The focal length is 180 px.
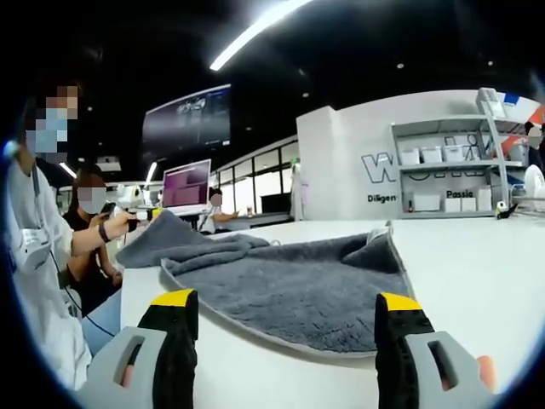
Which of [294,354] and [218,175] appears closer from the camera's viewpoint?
[294,354]

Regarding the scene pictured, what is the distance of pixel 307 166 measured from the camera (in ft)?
9.980

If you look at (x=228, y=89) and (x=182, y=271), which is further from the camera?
(x=228, y=89)

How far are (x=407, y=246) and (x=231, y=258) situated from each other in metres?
0.421

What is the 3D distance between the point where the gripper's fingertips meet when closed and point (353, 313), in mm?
73

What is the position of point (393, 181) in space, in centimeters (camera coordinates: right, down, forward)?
(166.5, -48.3, 232.1)

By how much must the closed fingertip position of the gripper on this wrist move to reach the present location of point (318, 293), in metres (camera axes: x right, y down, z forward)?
(0.033, 0.043, 0.076)

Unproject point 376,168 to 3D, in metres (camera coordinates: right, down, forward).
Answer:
(1.457, -0.698, 2.480)

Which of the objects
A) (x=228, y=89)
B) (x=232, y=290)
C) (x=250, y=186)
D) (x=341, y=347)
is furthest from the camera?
(x=250, y=186)

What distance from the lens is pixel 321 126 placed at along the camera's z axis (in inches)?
109.90

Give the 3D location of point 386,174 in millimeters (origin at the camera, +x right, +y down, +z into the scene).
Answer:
(1573, -594, 2392)

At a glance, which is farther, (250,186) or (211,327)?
(250,186)

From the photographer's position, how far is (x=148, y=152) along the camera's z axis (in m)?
0.774

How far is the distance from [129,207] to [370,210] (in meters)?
2.889

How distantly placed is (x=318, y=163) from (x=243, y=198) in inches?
121.54

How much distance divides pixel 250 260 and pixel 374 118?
9.982ft

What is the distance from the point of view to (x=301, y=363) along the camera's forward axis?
100 millimetres

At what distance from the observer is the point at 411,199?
1928 millimetres

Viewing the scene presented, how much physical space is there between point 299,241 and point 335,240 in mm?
267

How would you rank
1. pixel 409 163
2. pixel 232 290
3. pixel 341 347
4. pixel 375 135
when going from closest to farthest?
pixel 341 347, pixel 232 290, pixel 409 163, pixel 375 135

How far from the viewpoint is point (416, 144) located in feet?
6.481

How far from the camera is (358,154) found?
266.0 centimetres

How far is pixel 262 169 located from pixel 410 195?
3757mm

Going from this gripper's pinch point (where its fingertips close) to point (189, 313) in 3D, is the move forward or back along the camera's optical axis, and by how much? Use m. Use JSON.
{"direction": "back", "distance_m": 0.049}

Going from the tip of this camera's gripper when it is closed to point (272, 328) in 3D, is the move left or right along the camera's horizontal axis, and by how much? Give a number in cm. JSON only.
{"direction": "left", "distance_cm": 2.1}

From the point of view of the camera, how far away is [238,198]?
546.1 centimetres

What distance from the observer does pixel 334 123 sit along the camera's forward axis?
106.83 inches
